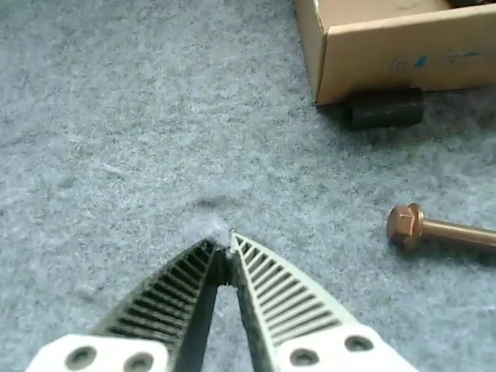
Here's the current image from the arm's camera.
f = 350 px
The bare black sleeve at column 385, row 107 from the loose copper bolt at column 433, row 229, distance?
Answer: 6.1 cm
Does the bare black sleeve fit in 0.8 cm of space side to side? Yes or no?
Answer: no
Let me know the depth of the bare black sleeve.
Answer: 16.9 cm
